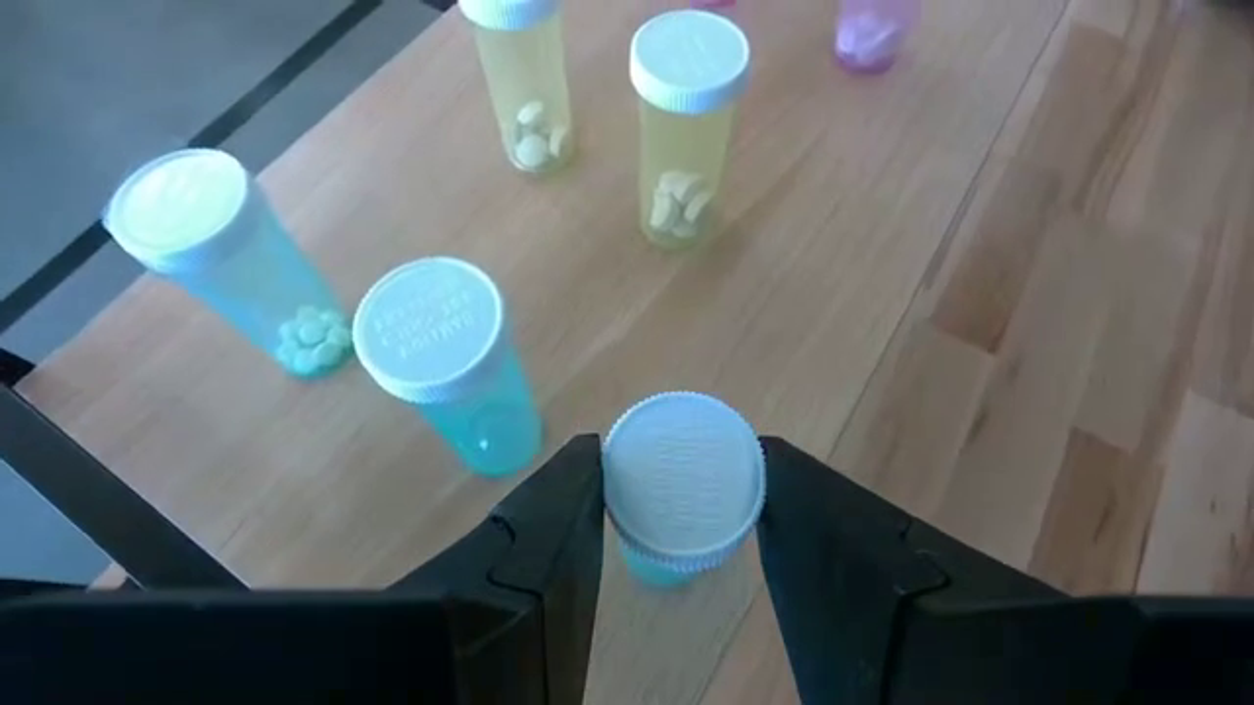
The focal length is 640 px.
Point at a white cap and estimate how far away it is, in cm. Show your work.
Position in the image: (690, 46)
Edges: (631, 61), (747, 61)
Span in pixels = 747 - 631 = 116 px
Physical span ~ 2.5 cm
Depth = focal length * physical span / span in pixels = 640 * 2.5 / 116 = 13.8 cm
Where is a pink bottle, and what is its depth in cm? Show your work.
Position in the image: (865, 46)
Edges: (835, 36), (906, 36)
Span in pixels = 906 - 835 = 71 px
Physical span ~ 2.3 cm
Depth = focal length * physical span / span in pixels = 640 * 2.3 / 71 = 20.7 cm
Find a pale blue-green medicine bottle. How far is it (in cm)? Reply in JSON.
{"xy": [437, 353], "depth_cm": 10.2}
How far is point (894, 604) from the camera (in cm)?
6.1
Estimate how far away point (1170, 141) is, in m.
0.39
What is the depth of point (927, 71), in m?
0.22
